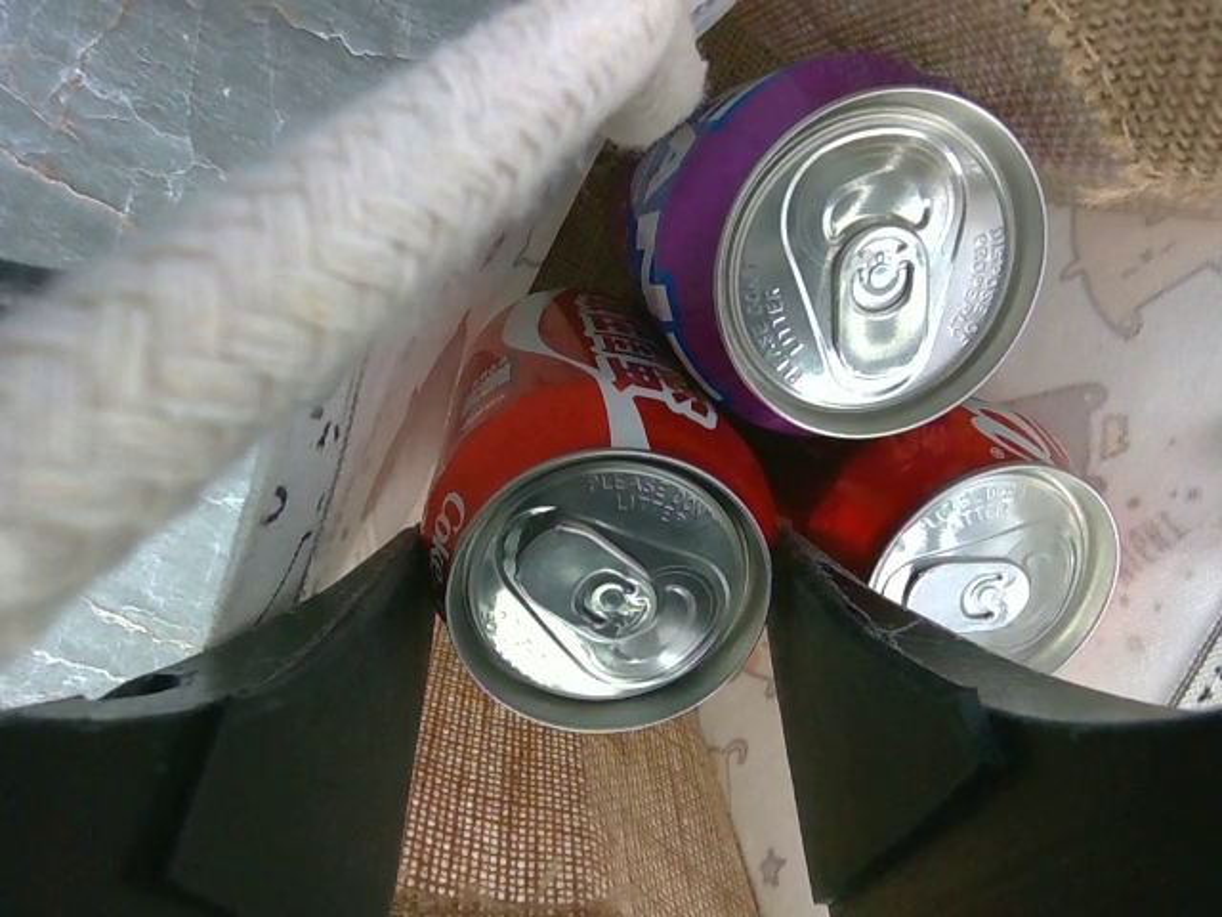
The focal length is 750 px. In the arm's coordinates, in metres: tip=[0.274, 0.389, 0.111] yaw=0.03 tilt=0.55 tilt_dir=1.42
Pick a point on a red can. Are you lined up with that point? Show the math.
Red can: at (600, 514)
Where the gripper would land: (601, 544)
Offset right in the image ≈ -0.003 m
Offset up in the image ≈ 0.019 m
Image right, in the arm's axes = (cos(yaw), sin(yaw)) = (cos(0.03), sin(0.03)) = (1.000, 0.030)
Image up, in the arm's axes = (-sin(yaw), cos(yaw)) = (-0.030, 1.000)
Move = offset right × image right + offset up × image up = -0.003 × (1.000, 0.030) + 0.019 × (-0.030, 1.000) = (-0.004, 0.019) m
Target = tip + move = (0.274, 0.389) + (-0.004, 0.019) = (0.270, 0.408) m
Distance to move = √((-0.004)² + 0.019²) = 0.019 m
Lined up (within 0.02 m)? 0.019 < 0.02, so yes
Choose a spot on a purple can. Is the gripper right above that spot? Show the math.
Purple can: at (837, 234)
Where the gripper would land: (601, 544)
Offset right in the image ≈ 0.034 m
Offset up in the image ≈ 0.060 m
Image right, in the arm's axes = (cos(yaw), sin(yaw)) = (cos(0.03), sin(0.03)) = (1.000, 0.030)
Image up, in the arm's axes = (-sin(yaw), cos(yaw)) = (-0.030, 1.000)
Move = offset right × image right + offset up × image up = 0.034 × (1.000, 0.030) + 0.060 × (-0.030, 1.000) = (0.032, 0.061) m
Target = tip + move = (0.274, 0.389) + (0.032, 0.061) = (0.306, 0.450) m
Distance to move = √(0.032² + 0.061²) = 0.069 m
Lined up (within 0.02 m)? 0.069 ≥ 0.02, so no
